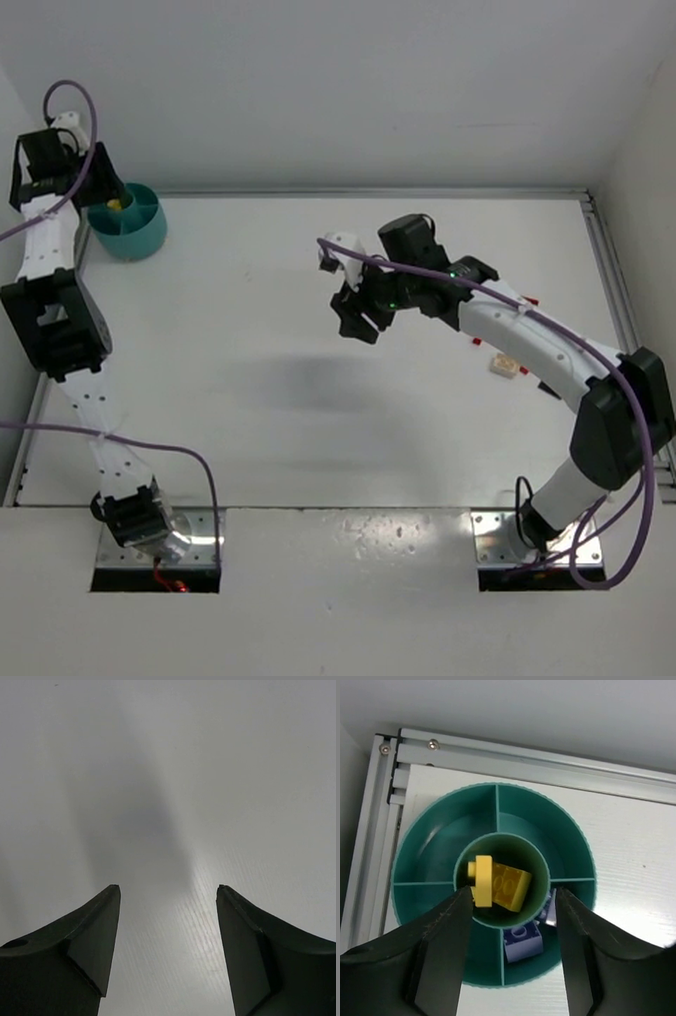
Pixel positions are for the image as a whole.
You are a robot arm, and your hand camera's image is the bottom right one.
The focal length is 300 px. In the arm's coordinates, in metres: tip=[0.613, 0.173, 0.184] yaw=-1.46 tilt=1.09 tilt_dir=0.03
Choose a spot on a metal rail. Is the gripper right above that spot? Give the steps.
Metal rail: at (388, 775)
Where the gripper would land: (500, 904)
Error right in the image ≈ -0.122 m
Error up in the image ≈ 0.149 m
Image right, in the arm's axes = (cos(yaw), sin(yaw)) = (cos(-1.46), sin(-1.46)) = (0.111, -0.994)
Image up, in the arm's axes = (-sin(yaw), cos(yaw)) = (0.994, 0.111)
Move = error right × image right + error up × image up = -0.122 × (0.111, -0.994) + 0.149 × (0.994, 0.111) = (0.135, 0.138) m
Target = tip + move = (0.613, 0.173) + (0.135, 0.138) = (0.748, 0.311) m
Distance to move = √(0.135² + 0.138²) = 0.193 m
Lined up (within 0.02 m)? 0.193 ≥ 0.02, so no
